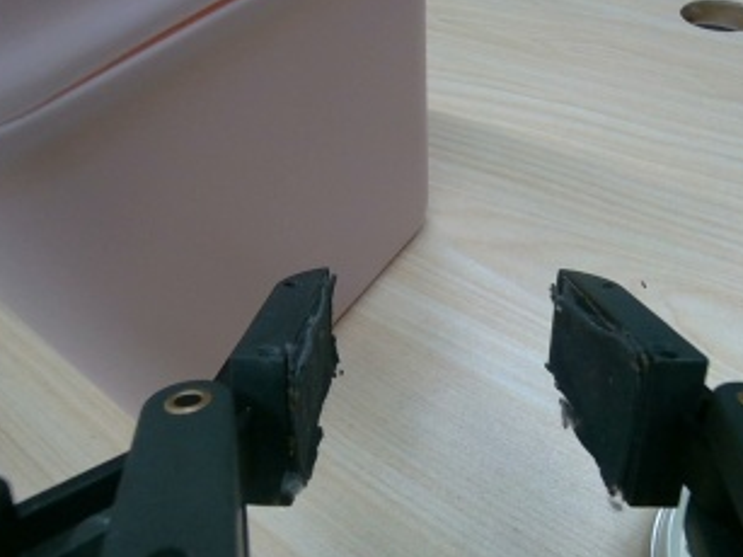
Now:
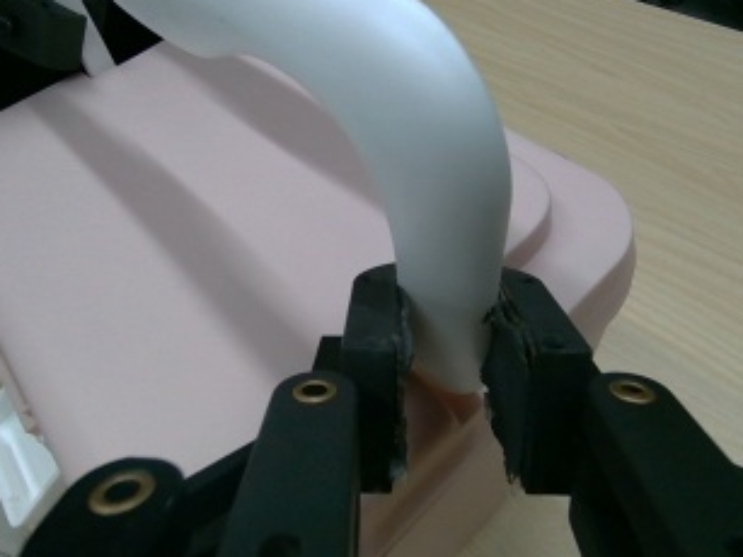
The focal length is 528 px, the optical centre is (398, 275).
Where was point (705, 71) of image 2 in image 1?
out of view
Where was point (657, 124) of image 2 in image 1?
[476, 12]
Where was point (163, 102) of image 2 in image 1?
out of view
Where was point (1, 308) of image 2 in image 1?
out of view
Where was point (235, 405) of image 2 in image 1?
out of view
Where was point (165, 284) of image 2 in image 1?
out of view
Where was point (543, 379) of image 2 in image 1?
on the gripper
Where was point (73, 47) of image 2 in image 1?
moved
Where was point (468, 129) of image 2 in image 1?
out of view
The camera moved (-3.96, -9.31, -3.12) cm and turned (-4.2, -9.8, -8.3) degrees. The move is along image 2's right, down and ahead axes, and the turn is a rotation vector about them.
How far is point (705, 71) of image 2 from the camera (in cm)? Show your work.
In image 1: out of view, so can't triangulate
Depth ≈ 41.1 cm
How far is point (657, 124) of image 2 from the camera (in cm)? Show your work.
In image 1: (476, 12)
Lens distortion: small
Without the rotation = (476, 12) rotated by (4.2, 9.8, 8.3) degrees = (621, -30)
Parallax in y = -30 − 124 = -154 px
Pixels from centre = -30 − 275 = -305 px
Depth = (focal length × move down − pixels from centre × move ahead) / parallax = (528 × (-9.31) − (-305) × (-3.12)) / (-154) = (-4915.68 − 951.6) / (-154) = -5867.28 / (-154) = 38.1 cm
